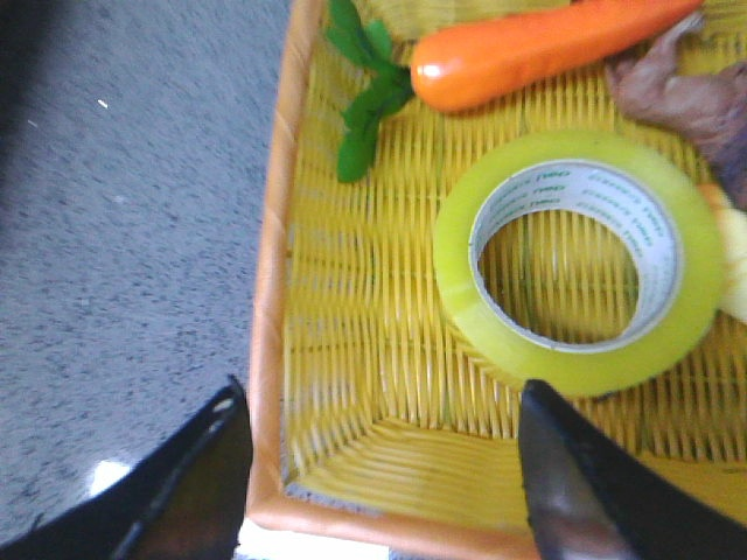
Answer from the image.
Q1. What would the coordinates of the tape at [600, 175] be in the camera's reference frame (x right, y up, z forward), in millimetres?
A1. (94, 39, 243)

